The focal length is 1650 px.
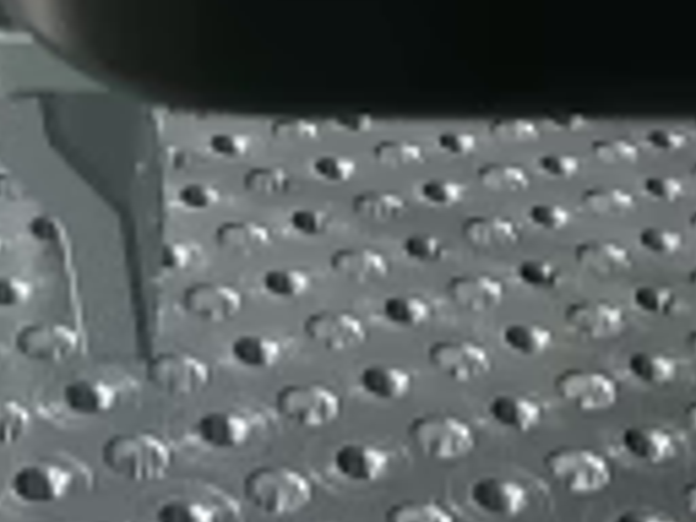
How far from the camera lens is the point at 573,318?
27.3cm

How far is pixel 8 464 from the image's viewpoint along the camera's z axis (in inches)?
8.73

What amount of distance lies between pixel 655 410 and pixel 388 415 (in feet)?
0.14

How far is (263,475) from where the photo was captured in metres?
0.23

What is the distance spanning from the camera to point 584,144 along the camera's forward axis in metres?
0.32

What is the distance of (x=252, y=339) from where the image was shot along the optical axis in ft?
0.83

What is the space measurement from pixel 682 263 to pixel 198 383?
94 millimetres

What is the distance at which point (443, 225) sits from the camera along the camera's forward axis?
11.39 inches

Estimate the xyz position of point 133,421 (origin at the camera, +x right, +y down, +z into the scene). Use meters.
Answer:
(-0.030, 0.023, 0.233)

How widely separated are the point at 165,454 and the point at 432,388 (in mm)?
44

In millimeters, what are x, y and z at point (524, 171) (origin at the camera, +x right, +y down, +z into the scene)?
(33, -17, 311)

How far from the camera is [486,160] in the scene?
312 mm

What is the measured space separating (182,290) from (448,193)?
6.2 centimetres

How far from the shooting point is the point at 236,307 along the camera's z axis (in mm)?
261

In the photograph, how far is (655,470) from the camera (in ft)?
0.79

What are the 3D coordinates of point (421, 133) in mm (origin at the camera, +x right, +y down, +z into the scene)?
(14, -25, 317)
